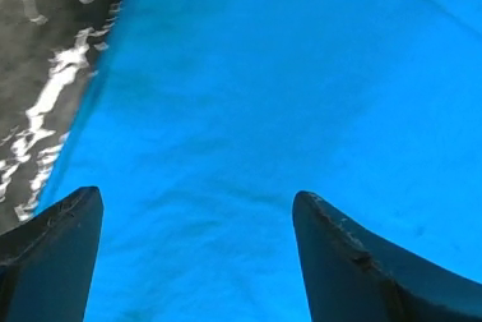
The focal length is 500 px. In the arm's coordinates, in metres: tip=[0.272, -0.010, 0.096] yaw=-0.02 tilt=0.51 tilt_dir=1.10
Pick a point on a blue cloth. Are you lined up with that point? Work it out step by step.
Blue cloth: pixel (364, 21)
Spot straight below the gripper: (153, 107)
Offset right in the image ≈ 0.100 m
Offset up in the image ≈ 0.036 m
Image right, in the arm's axes = (cos(yaw), sin(yaw)) = (cos(-0.02), sin(-0.02)) = (1.000, -0.020)
Image up, in the arm's axes = (-sin(yaw), cos(yaw)) = (0.020, 1.000)
Move = offset right × image right + offset up × image up = 0.100 × (1.000, -0.020) + 0.036 × (0.020, 1.000) = (0.101, 0.034) m
Target = tip + move = (0.272, -0.010) + (0.101, 0.034) = (0.373, 0.024) m
Distance to move = √(0.101² + 0.034²) = 0.107 m
Lined up (within 0.02 m)? 0.107 ≥ 0.02, so no
